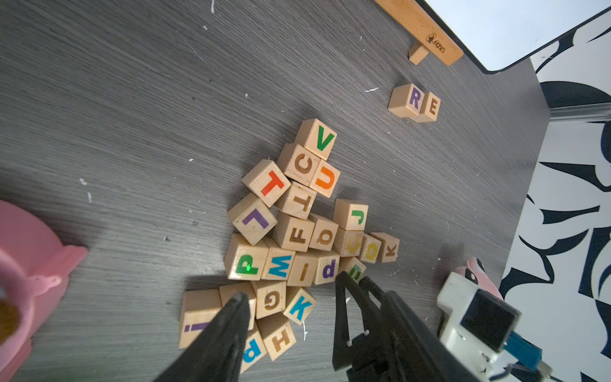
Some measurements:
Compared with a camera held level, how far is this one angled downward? Approximately 58 deg
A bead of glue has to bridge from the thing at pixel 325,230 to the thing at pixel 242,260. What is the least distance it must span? Approximately 4.8cm
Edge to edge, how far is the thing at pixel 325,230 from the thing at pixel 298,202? Approximately 1.2cm
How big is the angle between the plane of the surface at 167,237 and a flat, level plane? Approximately 0 deg
